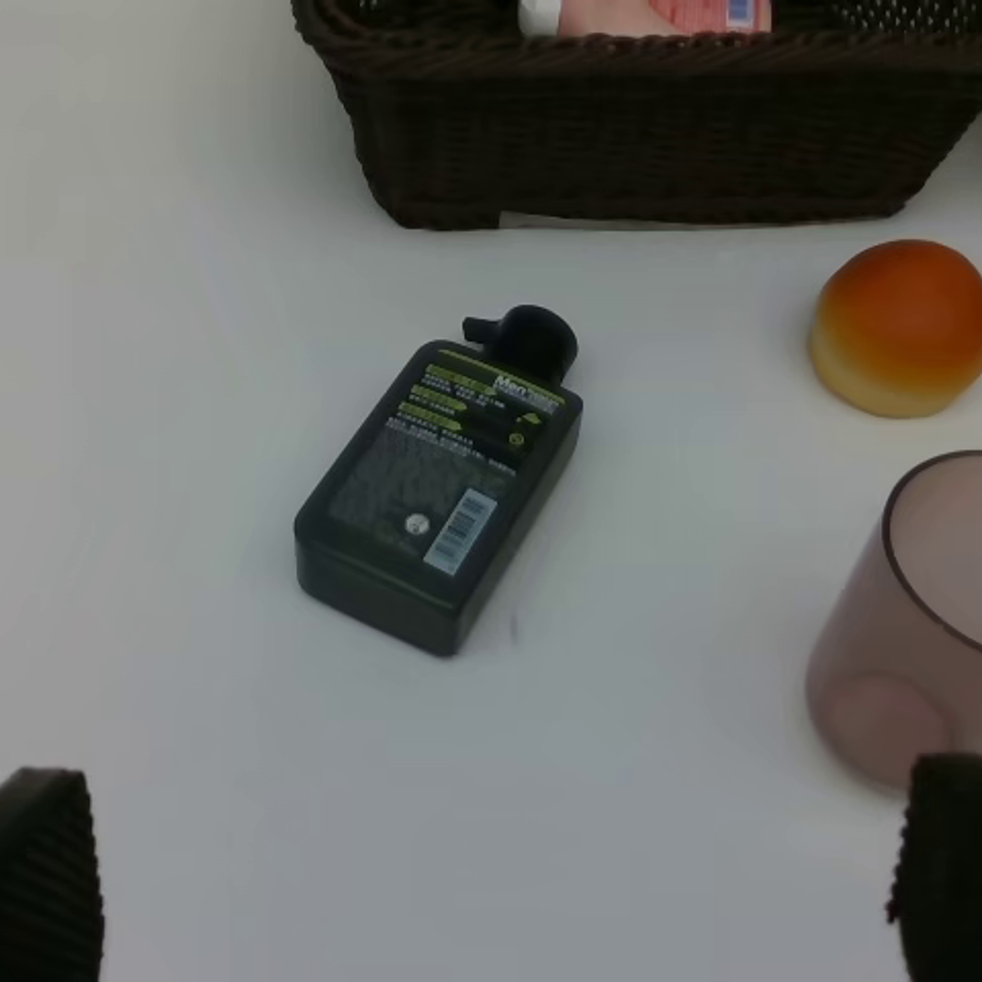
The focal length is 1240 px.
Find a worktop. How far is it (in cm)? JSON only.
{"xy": [107, 307], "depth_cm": 49.2}
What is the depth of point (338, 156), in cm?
55.3
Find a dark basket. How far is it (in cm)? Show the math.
Position in the image: (657, 144)
Endpoints: (348, 115), (976, 115)
Size in pixels = 976 − 348 = 628 px
Real size ≈ 24.6 cm
Distance = focal length × real size ÷ size in pixels = 1240 × 24.6 ÷ 628 = 48.6 cm
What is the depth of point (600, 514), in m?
0.450
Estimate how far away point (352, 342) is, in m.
0.490
